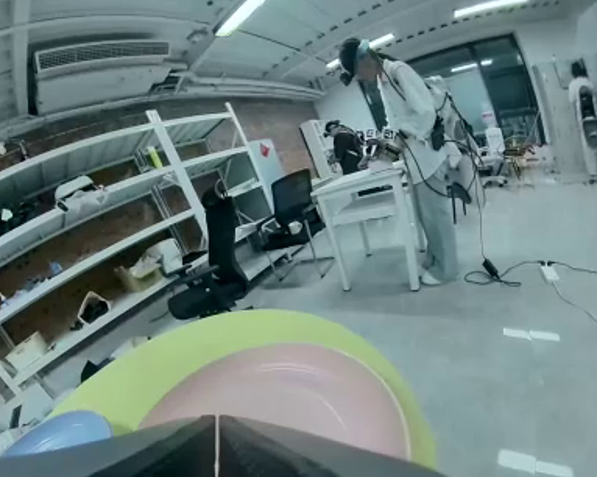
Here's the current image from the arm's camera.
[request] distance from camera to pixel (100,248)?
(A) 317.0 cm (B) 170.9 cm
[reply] (B) 170.9 cm
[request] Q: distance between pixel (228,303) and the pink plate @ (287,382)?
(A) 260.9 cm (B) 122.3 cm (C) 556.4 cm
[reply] (B) 122.3 cm
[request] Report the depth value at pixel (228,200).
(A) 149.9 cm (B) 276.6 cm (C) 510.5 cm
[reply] (A) 149.9 cm
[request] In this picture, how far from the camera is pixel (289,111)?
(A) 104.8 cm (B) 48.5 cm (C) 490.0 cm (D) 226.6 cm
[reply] (C) 490.0 cm
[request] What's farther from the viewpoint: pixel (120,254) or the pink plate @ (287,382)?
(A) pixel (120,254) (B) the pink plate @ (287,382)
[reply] (A) pixel (120,254)
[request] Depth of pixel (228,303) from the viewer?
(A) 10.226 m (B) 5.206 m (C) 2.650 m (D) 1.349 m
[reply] (D) 1.349 m
